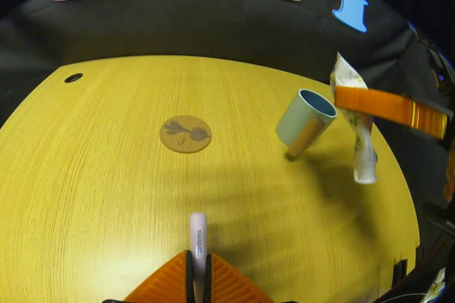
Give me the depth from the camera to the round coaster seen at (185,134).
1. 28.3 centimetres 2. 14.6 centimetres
1
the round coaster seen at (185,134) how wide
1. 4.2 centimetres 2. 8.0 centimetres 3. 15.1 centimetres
2
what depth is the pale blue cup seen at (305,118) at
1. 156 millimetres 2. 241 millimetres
2
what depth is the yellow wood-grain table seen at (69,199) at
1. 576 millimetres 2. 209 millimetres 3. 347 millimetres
2
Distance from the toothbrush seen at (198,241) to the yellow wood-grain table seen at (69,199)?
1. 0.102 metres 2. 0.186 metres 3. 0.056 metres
2
